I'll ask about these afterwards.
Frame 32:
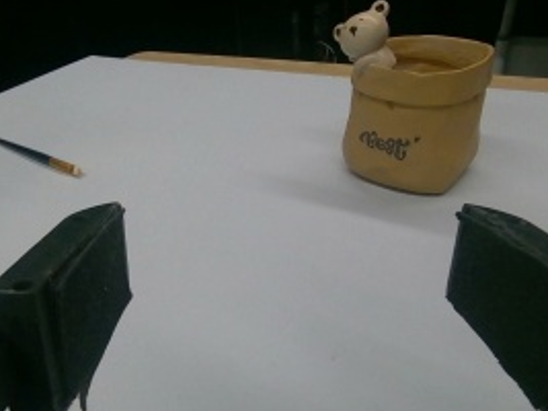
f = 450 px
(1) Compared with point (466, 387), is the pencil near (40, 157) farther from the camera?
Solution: Yes.
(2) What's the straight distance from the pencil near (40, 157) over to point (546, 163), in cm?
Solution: About 39.1 centimeters.
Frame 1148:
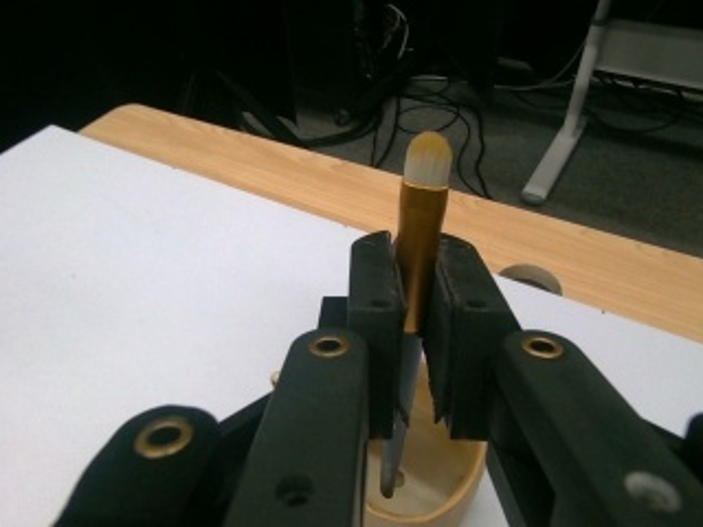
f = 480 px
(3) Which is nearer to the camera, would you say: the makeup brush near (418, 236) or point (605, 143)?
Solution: The makeup brush near (418, 236).
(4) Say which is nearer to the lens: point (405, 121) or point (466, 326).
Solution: Point (466, 326).
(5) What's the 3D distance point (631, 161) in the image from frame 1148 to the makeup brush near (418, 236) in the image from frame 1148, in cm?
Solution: About 167.4 centimeters.
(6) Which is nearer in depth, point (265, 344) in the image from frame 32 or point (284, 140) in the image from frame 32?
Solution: Point (265, 344) in the image from frame 32.
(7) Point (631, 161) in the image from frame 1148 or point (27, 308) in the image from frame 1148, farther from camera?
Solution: Point (631, 161) in the image from frame 1148.
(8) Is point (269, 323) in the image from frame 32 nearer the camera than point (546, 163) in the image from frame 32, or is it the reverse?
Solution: Point (269, 323) in the image from frame 32.
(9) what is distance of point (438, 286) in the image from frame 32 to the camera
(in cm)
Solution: About 21.6 centimeters.
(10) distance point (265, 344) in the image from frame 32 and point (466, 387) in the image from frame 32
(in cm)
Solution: About 8.3 centimeters.
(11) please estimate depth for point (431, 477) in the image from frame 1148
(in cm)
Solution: About 24.3 centimeters.
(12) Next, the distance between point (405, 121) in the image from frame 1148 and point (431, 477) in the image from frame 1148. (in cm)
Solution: About 165.1 centimeters.
